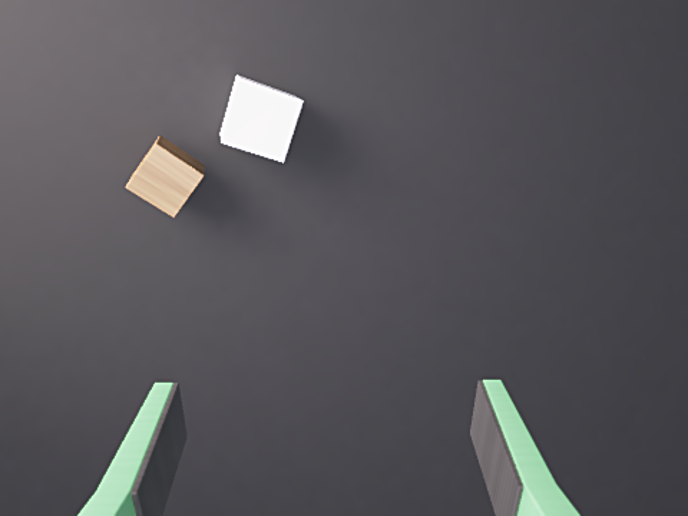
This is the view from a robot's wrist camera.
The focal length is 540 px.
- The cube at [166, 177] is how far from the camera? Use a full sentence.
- The distance from the camera to the cube at [166, 177] is 32.5 cm.
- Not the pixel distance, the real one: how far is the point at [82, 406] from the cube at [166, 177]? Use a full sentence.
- Taking depth into account, the point at [82, 406] and the cube at [166, 177] are 19.8 cm apart.
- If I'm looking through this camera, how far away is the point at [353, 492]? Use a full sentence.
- The estimated depth of the point at [353, 492] from the camera is 49.8 cm.
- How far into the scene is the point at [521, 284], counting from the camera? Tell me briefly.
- The depth of the point at [521, 284] is 45.7 cm.
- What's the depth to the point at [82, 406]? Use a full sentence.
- The camera sees the point at [82, 406] at a depth of 40.3 cm.
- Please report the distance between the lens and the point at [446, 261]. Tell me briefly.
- The scene depth at the point at [446, 261] is 43.1 cm.
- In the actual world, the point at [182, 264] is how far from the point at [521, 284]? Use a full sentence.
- As the crow flies, the point at [182, 264] to the point at [521, 284] is 27.6 cm.
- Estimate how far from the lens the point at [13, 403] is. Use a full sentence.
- The z-distance from the camera to the point at [13, 403] is 38.9 cm.
